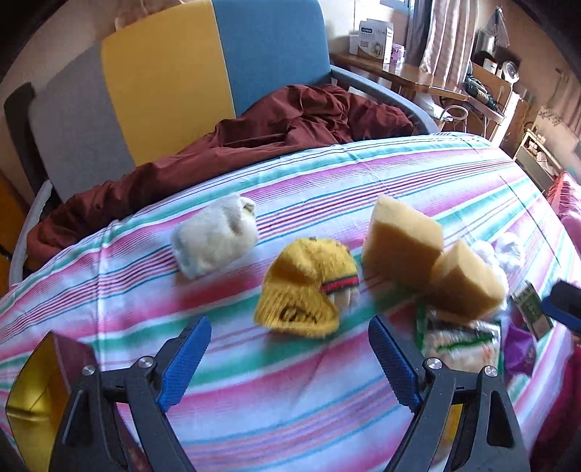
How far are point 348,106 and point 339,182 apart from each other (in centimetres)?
33.5

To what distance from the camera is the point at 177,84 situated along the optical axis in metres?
0.459

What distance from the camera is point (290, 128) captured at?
34.2cm

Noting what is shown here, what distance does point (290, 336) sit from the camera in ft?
0.528

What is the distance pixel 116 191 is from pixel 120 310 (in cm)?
16.6

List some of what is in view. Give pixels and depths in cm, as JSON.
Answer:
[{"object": "cap", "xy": [304, 287], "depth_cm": 13.5}, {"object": "rolled sock", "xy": [213, 239], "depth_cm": 16.2}]

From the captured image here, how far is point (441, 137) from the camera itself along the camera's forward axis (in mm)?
331

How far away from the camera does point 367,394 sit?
5.32 inches

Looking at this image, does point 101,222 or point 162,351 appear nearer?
point 162,351

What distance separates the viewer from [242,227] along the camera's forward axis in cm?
16.8

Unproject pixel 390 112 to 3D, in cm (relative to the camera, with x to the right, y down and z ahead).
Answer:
(23.9, -33.5, 41.1)

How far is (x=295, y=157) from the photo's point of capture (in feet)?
0.902

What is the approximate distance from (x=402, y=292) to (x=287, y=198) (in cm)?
14.8

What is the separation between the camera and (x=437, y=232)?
146mm

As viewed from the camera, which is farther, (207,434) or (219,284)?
(219,284)

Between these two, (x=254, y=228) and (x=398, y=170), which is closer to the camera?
(x=254, y=228)

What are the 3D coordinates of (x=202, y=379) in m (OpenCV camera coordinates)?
(-0.066, 0.095, 0.141)

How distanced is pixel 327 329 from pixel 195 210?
7.22 inches
